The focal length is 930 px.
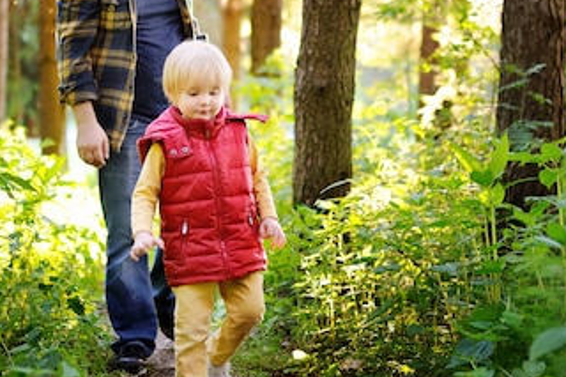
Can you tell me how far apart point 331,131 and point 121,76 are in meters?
1.53

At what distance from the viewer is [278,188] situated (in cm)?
799

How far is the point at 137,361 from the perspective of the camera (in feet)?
14.8

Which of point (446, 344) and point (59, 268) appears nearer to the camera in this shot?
point (446, 344)

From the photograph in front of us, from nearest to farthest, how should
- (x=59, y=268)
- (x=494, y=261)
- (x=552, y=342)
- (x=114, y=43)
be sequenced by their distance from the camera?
(x=552, y=342) → (x=494, y=261) → (x=114, y=43) → (x=59, y=268)

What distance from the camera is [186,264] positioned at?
3.70 m

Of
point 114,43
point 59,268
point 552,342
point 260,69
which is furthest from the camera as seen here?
point 260,69

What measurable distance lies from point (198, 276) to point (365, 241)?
1.01 m

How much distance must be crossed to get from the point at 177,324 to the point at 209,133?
0.78 meters

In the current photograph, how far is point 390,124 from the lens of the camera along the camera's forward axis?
31.7 ft

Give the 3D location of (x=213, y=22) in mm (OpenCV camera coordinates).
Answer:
(-2396, -5711, 31765)

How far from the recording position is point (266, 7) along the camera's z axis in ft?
41.7

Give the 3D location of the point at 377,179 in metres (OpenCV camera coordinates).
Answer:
(0.57, -0.06, 5.71)

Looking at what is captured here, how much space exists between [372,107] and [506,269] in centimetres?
670

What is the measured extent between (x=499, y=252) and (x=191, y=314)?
4.99 ft

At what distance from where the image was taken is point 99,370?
173 inches

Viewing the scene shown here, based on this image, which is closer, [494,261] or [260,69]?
[494,261]

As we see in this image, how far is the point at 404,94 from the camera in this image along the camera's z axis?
598 inches

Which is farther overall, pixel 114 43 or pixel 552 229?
pixel 114 43

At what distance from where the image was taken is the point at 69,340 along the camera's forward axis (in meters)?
4.49

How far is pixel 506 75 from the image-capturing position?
5.03 metres

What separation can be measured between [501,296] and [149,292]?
1.70 meters

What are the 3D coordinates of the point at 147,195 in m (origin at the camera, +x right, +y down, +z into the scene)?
(-0.54, 0.03, 3.71)
